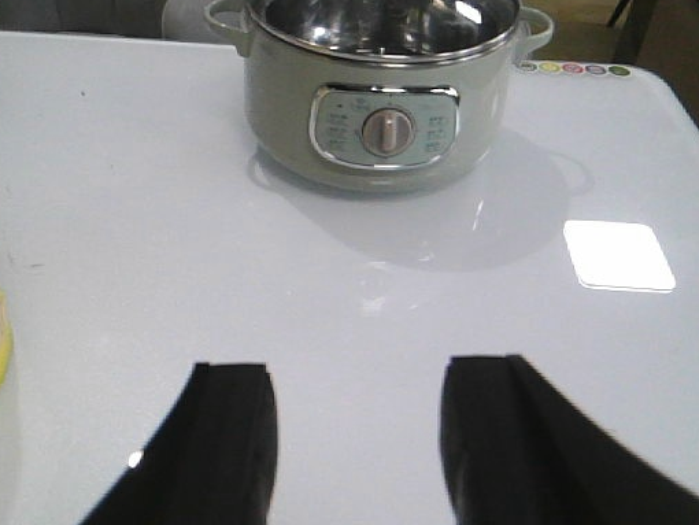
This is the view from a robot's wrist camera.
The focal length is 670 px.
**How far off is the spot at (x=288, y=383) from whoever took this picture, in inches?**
17.7 inches.

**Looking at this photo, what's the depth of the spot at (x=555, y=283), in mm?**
535 millimeters.

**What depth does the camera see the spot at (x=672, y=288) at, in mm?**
538 millimeters.

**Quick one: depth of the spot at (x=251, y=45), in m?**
0.552 meters.

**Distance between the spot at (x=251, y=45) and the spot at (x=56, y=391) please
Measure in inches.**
12.0 inches.

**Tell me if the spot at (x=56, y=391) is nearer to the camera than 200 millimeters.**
No.

